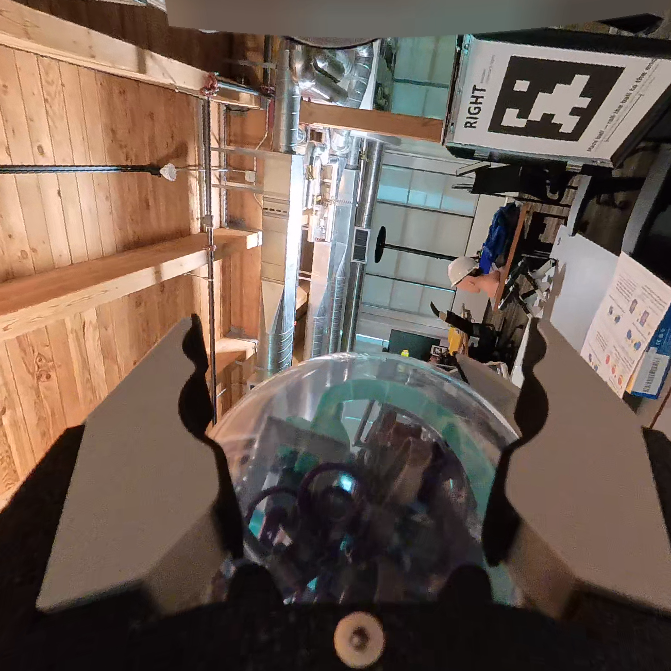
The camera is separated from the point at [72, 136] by 264.5 centimeters.
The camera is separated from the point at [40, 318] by 222.5 centimeters.
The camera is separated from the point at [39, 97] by 242.9 centimeters.
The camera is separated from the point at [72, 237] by 277.6 centimeters.
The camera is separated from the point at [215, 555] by 7.0 centimeters.
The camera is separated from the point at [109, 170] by 285.6 centimeters.
